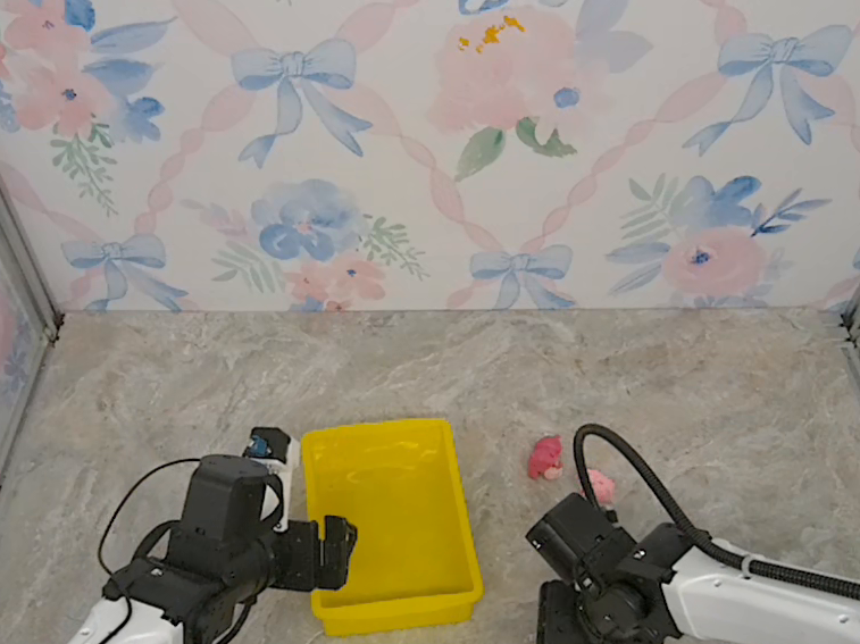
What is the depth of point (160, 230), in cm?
114.4
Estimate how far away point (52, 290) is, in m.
1.23
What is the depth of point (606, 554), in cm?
71.6
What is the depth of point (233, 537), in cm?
67.4
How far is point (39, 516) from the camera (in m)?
1.03
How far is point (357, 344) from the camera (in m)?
1.19
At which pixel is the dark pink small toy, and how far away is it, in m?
(547, 460), 1.030 m
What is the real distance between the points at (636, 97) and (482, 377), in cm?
40.0
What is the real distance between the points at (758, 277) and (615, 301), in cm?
20.1
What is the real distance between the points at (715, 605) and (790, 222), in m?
0.72
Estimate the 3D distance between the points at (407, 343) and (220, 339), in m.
0.26
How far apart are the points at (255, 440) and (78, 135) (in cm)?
52.4
